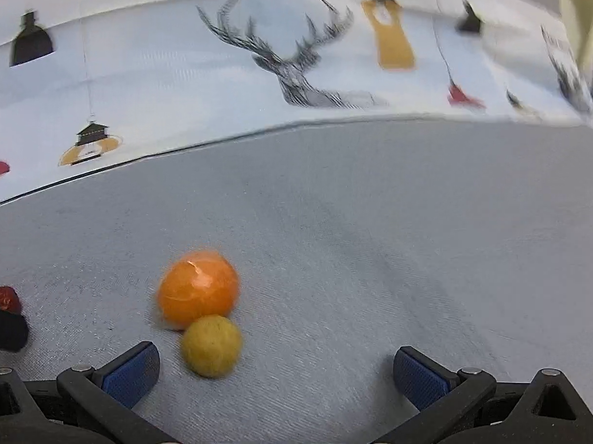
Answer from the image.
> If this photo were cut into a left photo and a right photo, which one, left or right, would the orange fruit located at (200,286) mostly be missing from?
right
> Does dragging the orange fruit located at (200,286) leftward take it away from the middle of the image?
yes
